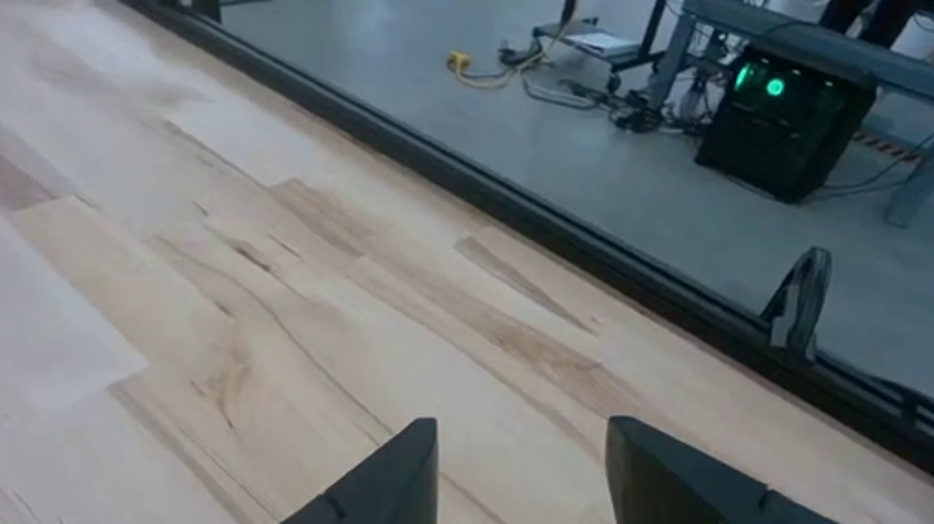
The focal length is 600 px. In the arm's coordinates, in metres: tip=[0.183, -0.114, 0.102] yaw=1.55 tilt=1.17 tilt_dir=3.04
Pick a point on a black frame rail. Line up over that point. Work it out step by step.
Black frame rail: pixel (872, 404)
Spot straight below the gripper: below the picture
Offset right in the picture ≈ 0.222 m
Offset up in the picture ≈ 0.129 m
Picture right, in the arm's axes = (cos(yaw), sin(yaw)) = (cos(1.55), sin(1.55)) = (0.021, 1.000)
Picture up, in the arm's axes = (-sin(yaw), cos(yaw)) = (-1.000, 0.021)
Move = offset right × picture right + offset up × picture up = 0.222 × (0.021, 1.000) + 0.129 × (-1.000, 0.021) = (-0.124, 0.225) m
Target = tip + move = (0.183, -0.114) + (-0.124, 0.225) = (0.059, 0.111) m
Length of the move = √((-0.124)² + 0.225²) = 0.257 m
Lined up before the move (within 0.02 m)? 0.257 ≥ 0.02, so no
